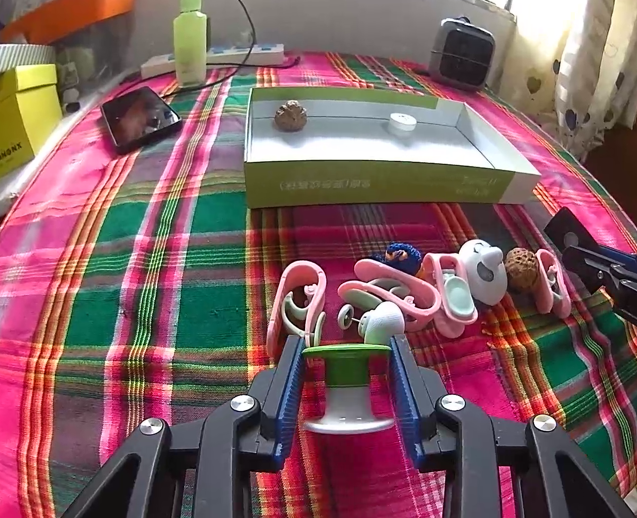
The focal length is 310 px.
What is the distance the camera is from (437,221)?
20.9 cm

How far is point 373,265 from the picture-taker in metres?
0.157

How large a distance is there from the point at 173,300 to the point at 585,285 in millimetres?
272

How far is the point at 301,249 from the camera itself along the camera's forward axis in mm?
182

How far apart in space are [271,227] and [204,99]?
0.247 meters

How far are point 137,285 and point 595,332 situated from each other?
0.305 m

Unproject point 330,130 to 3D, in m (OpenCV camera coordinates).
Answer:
(0.009, -0.123, 0.278)

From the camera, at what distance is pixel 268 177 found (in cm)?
18.2

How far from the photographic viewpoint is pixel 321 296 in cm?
13.9

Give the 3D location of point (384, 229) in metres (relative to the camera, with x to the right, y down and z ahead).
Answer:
(0.043, -0.019, 0.199)

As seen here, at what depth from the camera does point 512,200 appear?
0.751ft

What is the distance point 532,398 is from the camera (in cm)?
12.4

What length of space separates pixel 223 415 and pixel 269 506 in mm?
60

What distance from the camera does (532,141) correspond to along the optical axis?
35.7 cm

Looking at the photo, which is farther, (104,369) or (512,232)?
(512,232)

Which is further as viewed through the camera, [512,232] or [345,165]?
[512,232]

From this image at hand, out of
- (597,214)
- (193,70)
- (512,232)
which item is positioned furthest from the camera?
(193,70)

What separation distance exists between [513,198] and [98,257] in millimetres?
325

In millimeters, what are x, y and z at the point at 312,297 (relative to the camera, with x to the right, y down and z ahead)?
(-3, 18, 141)

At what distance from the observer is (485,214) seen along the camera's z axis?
22.2 cm

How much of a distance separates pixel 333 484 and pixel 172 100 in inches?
16.58

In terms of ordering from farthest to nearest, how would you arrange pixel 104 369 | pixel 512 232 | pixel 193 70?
pixel 193 70, pixel 512 232, pixel 104 369

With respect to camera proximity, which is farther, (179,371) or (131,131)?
(131,131)
